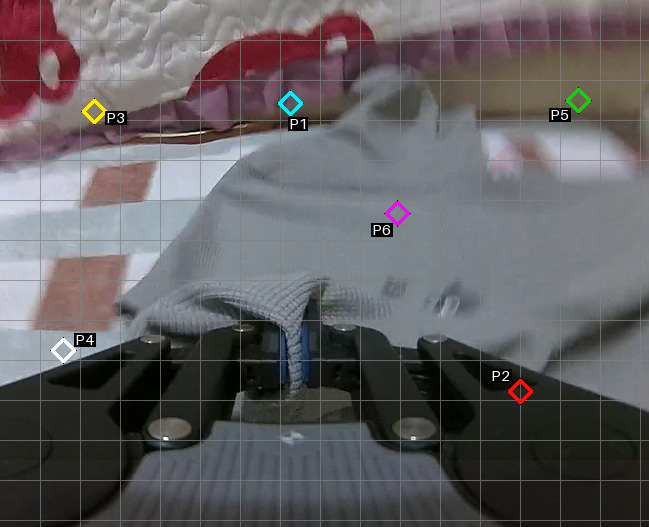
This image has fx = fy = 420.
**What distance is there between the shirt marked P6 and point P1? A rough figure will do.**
7 inches

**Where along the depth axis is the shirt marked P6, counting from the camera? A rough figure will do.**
13 inches

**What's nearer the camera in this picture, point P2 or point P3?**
point P2

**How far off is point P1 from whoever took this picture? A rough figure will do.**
16 inches

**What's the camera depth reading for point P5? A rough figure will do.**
17 inches

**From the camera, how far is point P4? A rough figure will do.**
9 inches

